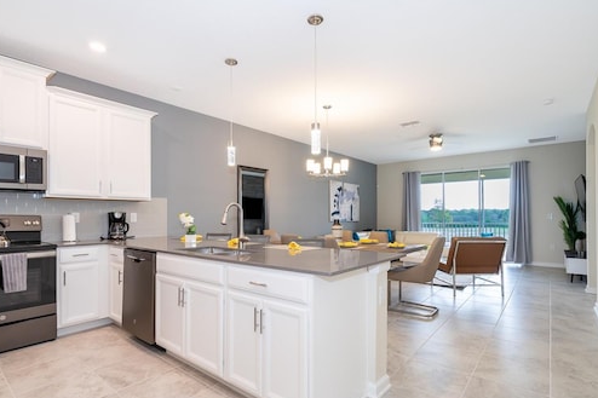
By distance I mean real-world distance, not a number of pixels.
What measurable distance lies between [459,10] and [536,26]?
0.77 meters

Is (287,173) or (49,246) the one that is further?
(287,173)

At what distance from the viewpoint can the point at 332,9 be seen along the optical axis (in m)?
2.46

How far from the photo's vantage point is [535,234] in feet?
24.4

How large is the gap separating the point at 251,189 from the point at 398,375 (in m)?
3.92

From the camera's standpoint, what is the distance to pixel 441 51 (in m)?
3.10

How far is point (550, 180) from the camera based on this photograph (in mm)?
7290

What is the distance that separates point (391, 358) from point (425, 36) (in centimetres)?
271

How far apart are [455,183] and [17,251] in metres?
8.83

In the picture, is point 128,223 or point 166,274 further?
point 128,223

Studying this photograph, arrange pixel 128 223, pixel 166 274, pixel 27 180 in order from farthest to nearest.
pixel 128 223 > pixel 27 180 > pixel 166 274

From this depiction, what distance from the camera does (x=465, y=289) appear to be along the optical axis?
495 centimetres

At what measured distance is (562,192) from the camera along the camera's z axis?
7160 mm

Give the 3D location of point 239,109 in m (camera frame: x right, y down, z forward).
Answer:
(-0.87, -1.28, 4.69)

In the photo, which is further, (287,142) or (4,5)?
(287,142)

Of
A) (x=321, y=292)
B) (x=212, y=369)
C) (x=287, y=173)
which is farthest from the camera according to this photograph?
(x=287, y=173)

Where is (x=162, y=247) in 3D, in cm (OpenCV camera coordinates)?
(-116, 41, 269)

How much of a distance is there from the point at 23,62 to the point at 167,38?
1.34m

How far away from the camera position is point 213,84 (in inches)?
149

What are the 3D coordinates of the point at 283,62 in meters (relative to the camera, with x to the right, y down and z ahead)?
(-0.16, -1.36, 3.28)

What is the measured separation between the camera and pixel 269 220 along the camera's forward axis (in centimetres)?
590

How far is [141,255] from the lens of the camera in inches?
107

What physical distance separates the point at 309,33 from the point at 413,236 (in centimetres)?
501
